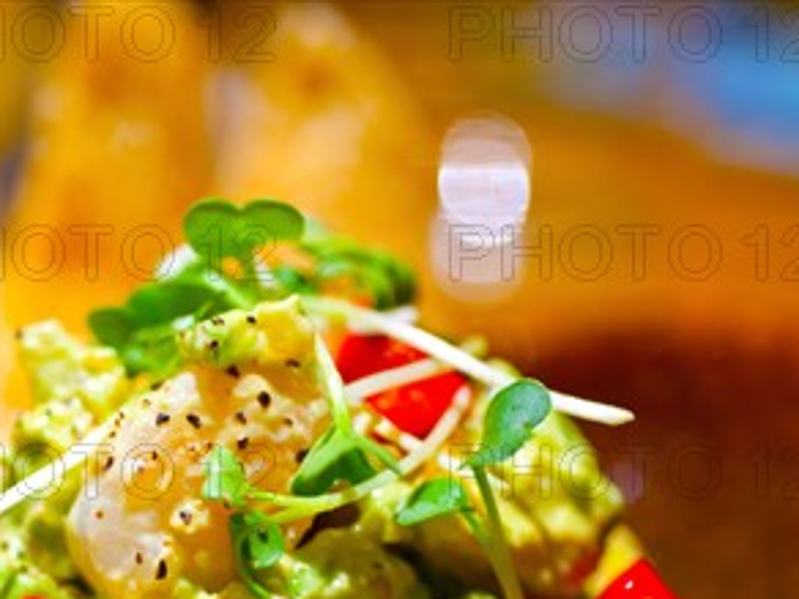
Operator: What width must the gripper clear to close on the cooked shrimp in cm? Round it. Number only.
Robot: 2
